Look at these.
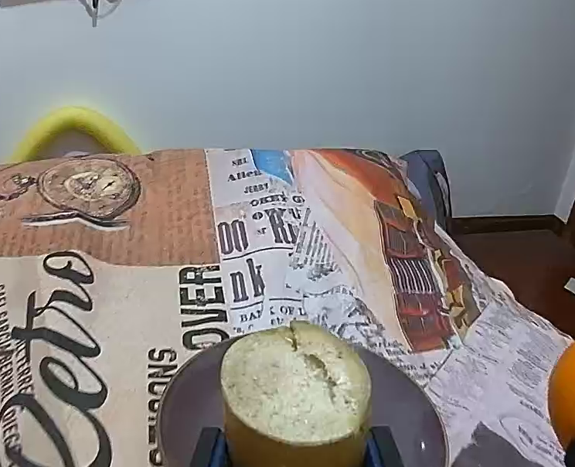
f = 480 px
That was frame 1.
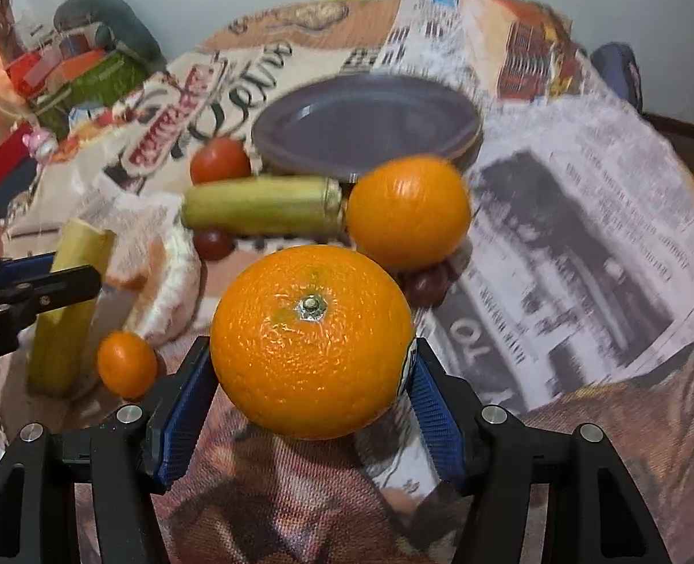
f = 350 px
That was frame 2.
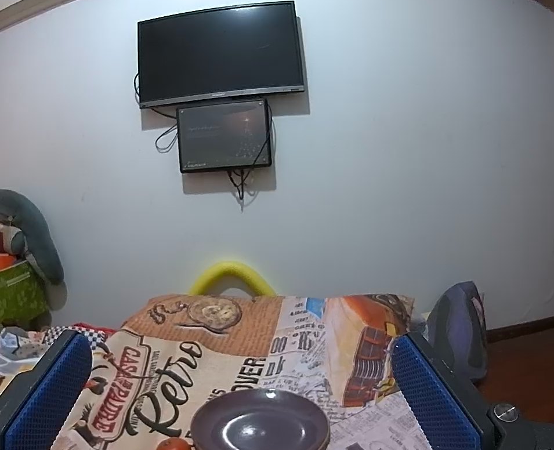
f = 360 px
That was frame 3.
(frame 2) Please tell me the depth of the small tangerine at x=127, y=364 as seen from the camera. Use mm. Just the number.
144
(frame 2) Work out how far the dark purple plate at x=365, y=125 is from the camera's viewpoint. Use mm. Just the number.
283
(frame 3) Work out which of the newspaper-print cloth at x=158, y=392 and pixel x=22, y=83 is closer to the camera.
newspaper-print cloth at x=158, y=392
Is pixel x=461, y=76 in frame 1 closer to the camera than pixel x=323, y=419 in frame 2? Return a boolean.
False
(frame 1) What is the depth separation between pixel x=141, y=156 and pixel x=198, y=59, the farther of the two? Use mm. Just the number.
621
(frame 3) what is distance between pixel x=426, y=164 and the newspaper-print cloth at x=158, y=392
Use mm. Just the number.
1446
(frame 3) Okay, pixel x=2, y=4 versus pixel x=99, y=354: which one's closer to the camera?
pixel x=99, y=354
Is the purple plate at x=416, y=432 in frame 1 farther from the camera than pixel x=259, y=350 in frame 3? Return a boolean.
False
